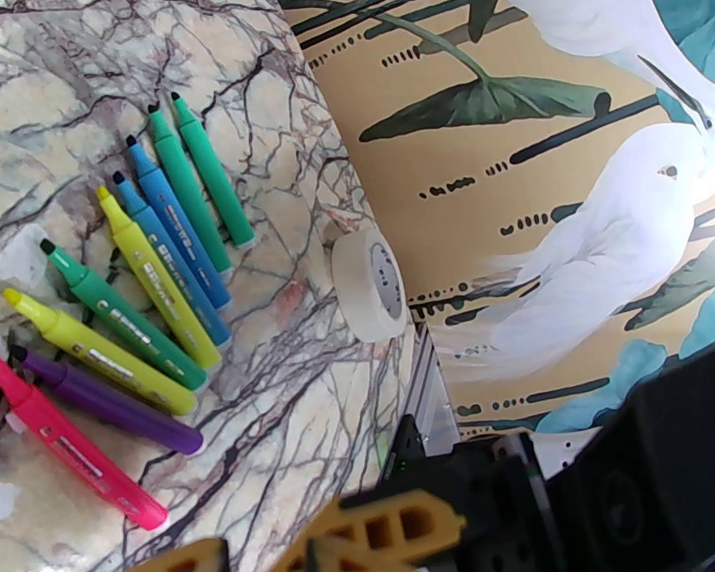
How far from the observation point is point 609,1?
1.876ft

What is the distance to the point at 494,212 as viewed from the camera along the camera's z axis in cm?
72.7

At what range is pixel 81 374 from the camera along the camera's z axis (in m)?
0.205

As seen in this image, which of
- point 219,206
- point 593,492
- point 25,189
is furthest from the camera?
point 219,206

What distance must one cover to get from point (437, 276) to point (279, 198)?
14.95 inches

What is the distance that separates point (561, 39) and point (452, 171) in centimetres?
25.0

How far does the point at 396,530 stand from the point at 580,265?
0.672 metres

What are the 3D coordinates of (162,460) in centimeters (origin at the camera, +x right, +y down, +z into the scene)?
(-9.9, 9.1, 25.3)

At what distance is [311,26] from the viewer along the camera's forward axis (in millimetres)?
671

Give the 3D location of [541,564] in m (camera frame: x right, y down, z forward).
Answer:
(0.062, 0.085, 0.141)

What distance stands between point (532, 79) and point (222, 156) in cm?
46.4

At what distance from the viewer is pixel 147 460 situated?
24.3 cm

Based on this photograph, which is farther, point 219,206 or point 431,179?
point 431,179

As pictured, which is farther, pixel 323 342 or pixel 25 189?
pixel 323 342

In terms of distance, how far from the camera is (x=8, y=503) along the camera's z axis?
16.3 cm

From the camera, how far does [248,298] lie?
370 millimetres

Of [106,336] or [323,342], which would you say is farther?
[323,342]

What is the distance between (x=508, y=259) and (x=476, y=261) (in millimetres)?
48

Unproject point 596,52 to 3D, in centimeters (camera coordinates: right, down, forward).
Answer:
(33.7, -30.9, 60.7)

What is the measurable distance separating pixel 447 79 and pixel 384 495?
627 mm

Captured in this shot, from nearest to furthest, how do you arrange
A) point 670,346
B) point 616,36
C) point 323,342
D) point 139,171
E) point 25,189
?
1. point 25,189
2. point 139,171
3. point 323,342
4. point 616,36
5. point 670,346

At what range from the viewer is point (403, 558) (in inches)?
5.52

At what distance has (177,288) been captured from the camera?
28.5 centimetres
